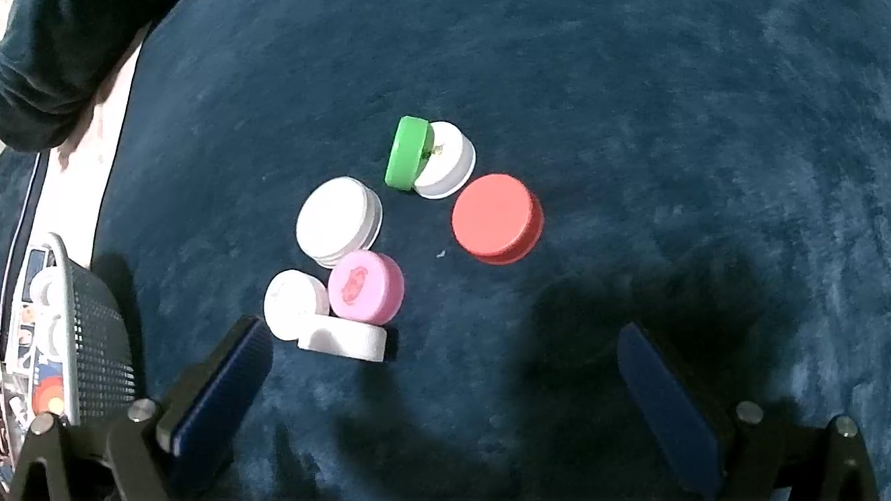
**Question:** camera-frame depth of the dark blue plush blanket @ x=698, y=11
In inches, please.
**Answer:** 5.7 inches

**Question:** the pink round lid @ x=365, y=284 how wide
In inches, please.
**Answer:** 1.2 inches

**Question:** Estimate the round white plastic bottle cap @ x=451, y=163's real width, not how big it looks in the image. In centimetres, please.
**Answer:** 1.8 centimetres

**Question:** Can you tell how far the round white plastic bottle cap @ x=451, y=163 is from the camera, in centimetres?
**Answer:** 15.2 centimetres

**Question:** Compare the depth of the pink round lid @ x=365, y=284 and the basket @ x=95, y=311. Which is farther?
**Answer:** the basket

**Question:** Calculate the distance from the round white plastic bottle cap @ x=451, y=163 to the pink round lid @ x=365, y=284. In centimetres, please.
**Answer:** 5.6 centimetres

